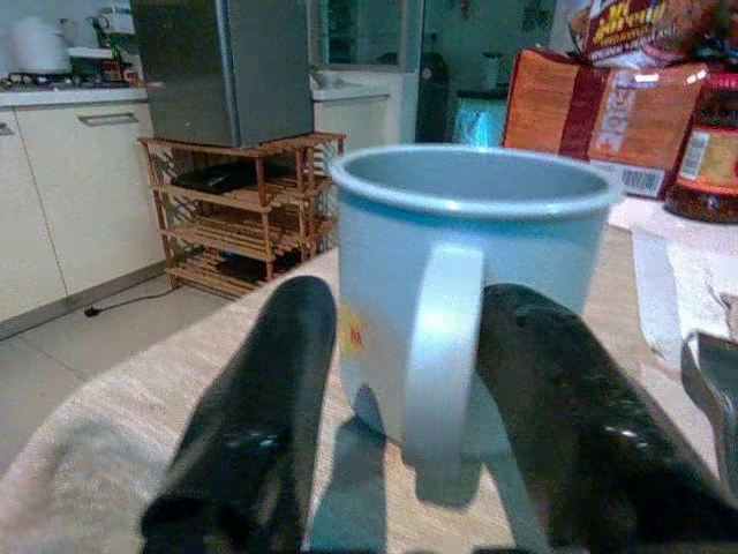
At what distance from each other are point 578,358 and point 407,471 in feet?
0.236

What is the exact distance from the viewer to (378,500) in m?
0.118

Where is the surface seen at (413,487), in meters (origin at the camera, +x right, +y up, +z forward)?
(0.012, -0.056, 0.121)

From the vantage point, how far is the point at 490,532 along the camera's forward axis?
10.8cm

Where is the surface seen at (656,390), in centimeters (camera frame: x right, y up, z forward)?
(10.2, -4.2, 16.4)

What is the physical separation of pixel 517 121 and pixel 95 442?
1.515 feet

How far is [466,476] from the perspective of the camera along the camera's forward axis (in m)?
0.124

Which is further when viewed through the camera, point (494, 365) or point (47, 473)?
point (47, 473)

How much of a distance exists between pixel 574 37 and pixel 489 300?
450mm

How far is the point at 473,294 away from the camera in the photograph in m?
0.091

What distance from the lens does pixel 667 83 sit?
39.5cm

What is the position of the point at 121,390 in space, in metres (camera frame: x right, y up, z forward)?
(-0.083, -0.039, 0.155)

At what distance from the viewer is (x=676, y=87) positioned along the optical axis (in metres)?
0.392

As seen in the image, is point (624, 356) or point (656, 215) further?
point (656, 215)

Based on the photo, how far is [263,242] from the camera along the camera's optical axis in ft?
5.166

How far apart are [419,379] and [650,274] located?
23.2 centimetres

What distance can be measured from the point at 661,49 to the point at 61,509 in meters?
0.507

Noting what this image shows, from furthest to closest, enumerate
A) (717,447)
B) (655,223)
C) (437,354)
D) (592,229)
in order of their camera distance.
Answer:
1. (655,223)
2. (717,447)
3. (592,229)
4. (437,354)

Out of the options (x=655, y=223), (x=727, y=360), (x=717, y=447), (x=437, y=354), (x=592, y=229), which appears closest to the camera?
(x=437, y=354)

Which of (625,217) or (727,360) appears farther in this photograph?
(625,217)

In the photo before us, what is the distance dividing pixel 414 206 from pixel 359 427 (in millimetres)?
74

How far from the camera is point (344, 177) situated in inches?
4.86

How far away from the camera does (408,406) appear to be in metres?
0.091
